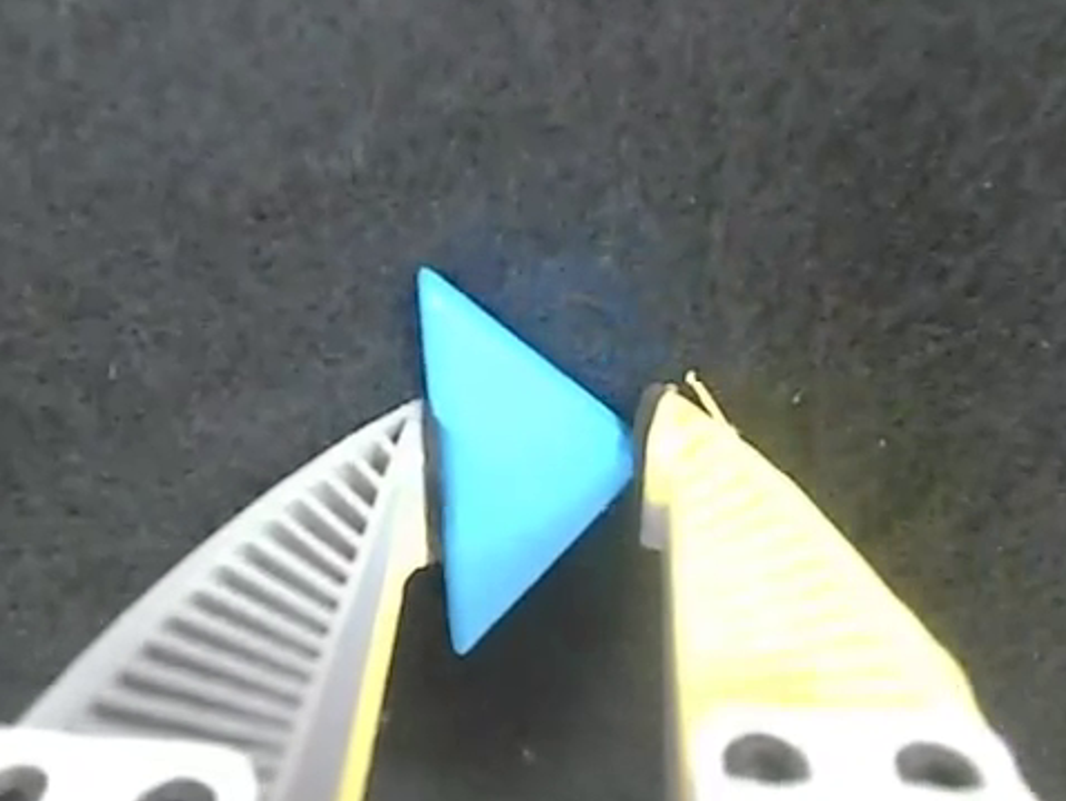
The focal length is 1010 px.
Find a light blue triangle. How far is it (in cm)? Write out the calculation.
Location: (505, 451)
Endpoints: (428, 462), (633, 443)
Span in pixels = √((633 − 428)² + (462 − 443)²) = 206 px
True span ≈ 2.3 cm
Distance = focal length × true span / span in pixels = 1010 × 2.3 / 206 = 11.3 cm
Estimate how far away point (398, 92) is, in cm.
10.1
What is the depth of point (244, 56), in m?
0.10
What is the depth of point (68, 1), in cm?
9.5
